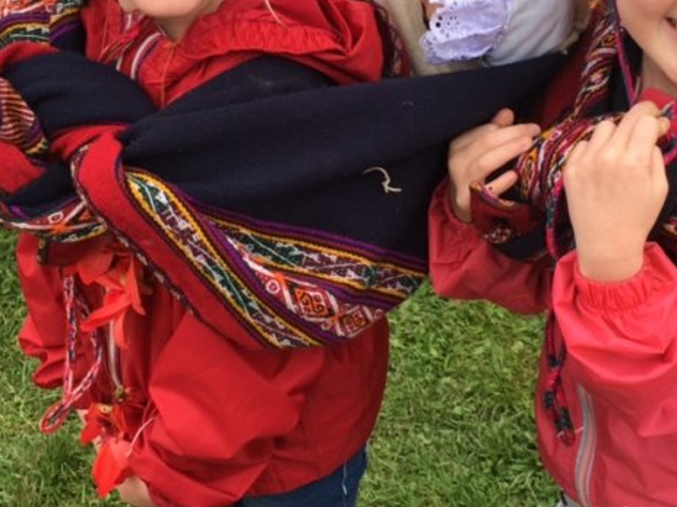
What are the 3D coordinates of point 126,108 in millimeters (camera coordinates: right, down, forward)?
(-255, -176, 1398)

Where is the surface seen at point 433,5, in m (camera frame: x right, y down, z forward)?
(0.11, -0.28, 1.29)

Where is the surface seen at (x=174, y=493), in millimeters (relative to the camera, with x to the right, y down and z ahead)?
(-202, 296, 1472)

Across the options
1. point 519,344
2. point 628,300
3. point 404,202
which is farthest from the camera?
point 519,344

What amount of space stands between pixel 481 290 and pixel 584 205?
0.31 metres

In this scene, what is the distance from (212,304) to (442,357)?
5.26 feet

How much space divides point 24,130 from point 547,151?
620mm

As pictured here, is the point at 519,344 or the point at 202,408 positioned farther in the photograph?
the point at 519,344

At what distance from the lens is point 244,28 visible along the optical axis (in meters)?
1.35

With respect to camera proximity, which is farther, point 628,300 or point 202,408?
point 202,408

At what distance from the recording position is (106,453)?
60.8 inches

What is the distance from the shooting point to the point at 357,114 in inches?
50.7

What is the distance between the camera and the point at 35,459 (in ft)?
8.84

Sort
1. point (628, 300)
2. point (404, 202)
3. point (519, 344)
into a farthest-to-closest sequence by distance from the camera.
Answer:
point (519, 344), point (404, 202), point (628, 300)

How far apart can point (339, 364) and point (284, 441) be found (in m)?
0.13

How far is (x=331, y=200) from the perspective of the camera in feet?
4.38

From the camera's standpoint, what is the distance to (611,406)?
1305 millimetres

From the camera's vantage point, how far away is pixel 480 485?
2.58m

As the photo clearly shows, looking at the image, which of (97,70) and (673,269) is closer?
(673,269)

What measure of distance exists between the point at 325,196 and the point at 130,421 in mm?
448

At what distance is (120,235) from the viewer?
1.36 m

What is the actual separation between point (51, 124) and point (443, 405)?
160cm

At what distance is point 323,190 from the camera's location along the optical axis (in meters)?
1.33
